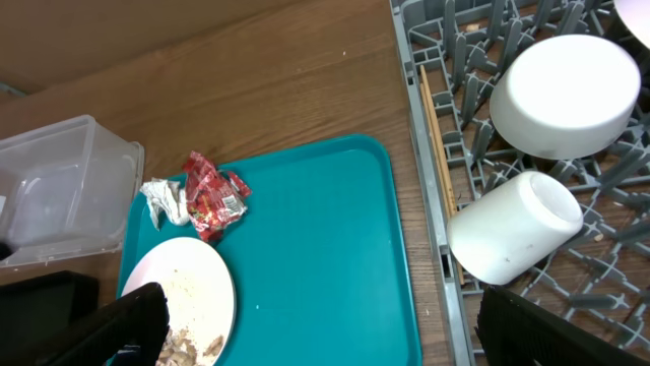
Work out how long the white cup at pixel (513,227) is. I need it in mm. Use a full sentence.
The true length of the white cup at pixel (513,227), not its pixel size, is 101mm.
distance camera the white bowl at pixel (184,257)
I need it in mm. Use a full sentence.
The range from the camera to the white bowl at pixel (184,257) is 457mm.
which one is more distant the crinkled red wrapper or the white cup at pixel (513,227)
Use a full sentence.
Between the crinkled red wrapper and the white cup at pixel (513,227), the greater distance from the camera belongs to the crinkled red wrapper.
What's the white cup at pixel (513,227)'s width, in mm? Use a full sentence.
To fit around the white cup at pixel (513,227), the fingers should spread 64mm.
